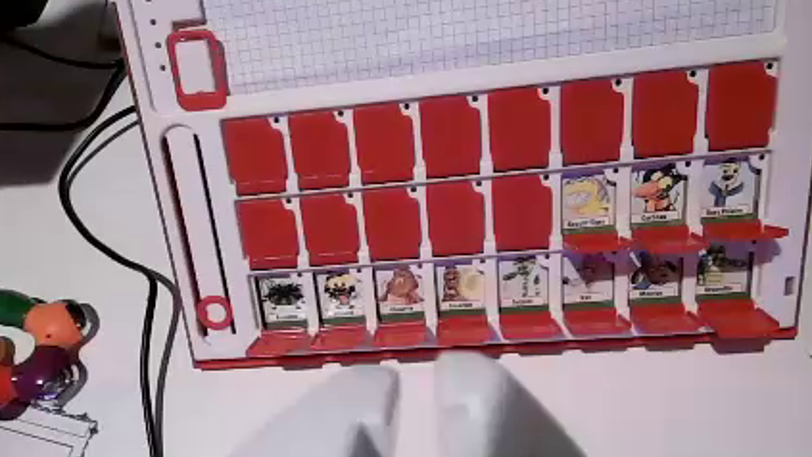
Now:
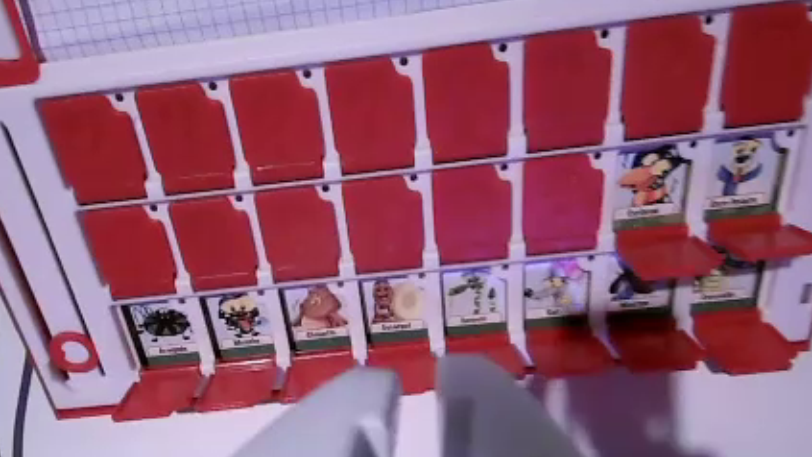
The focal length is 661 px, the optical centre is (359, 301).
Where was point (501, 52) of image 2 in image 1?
[544, 94]
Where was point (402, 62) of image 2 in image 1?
[473, 99]
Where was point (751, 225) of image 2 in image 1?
[738, 229]
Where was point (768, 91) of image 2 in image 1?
[741, 124]
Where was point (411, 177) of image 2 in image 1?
[477, 182]
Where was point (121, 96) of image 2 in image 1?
[278, 119]
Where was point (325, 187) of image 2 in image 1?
[413, 188]
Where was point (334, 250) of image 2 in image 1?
[417, 237]
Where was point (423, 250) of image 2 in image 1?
[484, 239]
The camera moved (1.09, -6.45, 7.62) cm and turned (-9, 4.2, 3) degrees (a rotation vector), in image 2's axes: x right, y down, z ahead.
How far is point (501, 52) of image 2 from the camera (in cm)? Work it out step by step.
In image 1: (544, 94)
Lens distortion: small
Corrected for the turn = (544, 94) rotated by (9, -4.2, -3) degrees = (489, -31)
Parallax in y = -31 - 52 = -83 px
Pixels from centre = -31 - 301 = -332 px
Depth = (focal length × move down - pixels from centre × move ahead) / parallax = (661 × (-6.45) - (-332) × 7.62) / (-83) = (-4263.45 - (-2529.84)) / (-83) = -1733.61 / (-83) = 20.9 cm
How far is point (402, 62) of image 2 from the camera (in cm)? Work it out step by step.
In image 1: (473, 99)
Lens distortion: small
Corrected for the turn = (473, 99) rotated by (9, -4.2, -3) degrees = (415, -24)
Parallax in y = -24 - 62 = -86 px
Pixels from centre = -24 - 301 = -325 px
Depth = (focal length × move down - pixels from centre × move ahead) / parallax = (661 × (-6.45) - (-325) × 7.62) / (-86) = (-4263.45 - (-2476.5)) / (-86) = -1786.95 / (-86) = 20.8 cm
